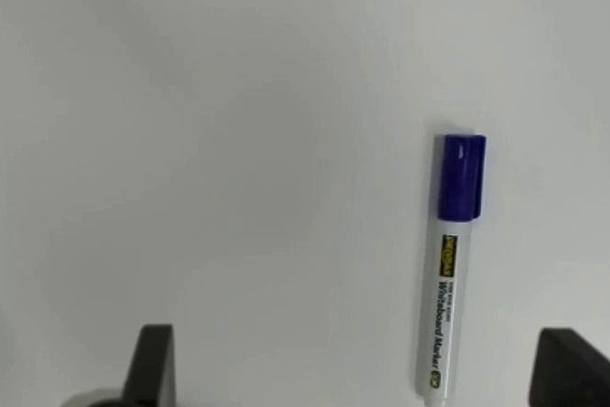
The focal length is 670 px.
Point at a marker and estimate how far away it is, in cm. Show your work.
Location: (461, 166)
Opposite edges: (427, 406), (467, 136)
Size in the image = √((467 − 427)² + (406 − 136)²) = 273 px
True size ≈ 13.0 cm
Distance = focal length × true size / size in the image = 670 × 13.0 / 273 = 31.9 cm
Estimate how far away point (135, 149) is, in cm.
30.3
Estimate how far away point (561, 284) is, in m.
0.322
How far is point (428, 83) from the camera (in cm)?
29.6
